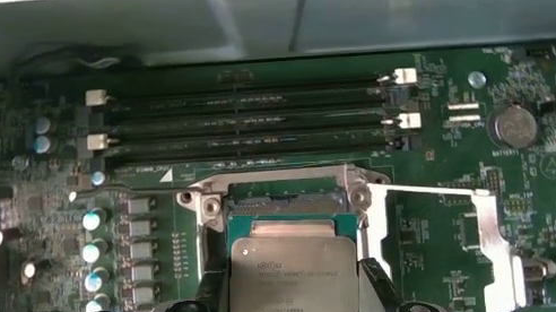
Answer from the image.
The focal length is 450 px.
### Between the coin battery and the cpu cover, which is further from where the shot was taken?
The coin battery

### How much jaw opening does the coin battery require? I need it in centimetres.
2.3 centimeters

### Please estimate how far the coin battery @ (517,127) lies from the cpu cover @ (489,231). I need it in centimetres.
7.1 centimeters

